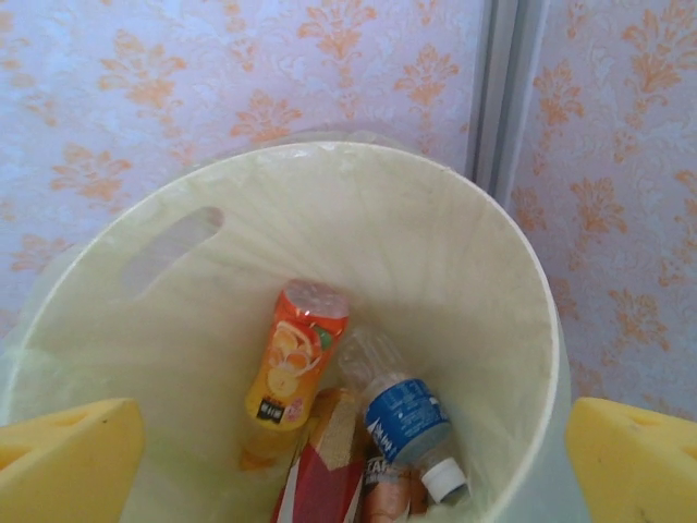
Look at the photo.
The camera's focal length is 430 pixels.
Prompt: To separate the white cap seen at (443, 478) from the gripper, is it good advice to move the white cap seen at (443, 478) toward the camera image's right?
Response: Yes

Prompt: Should someone push the blue-labelled bottle seen at (407, 424) leftward, as the camera sees it, to bring it within the gripper's reach?
Response: Yes

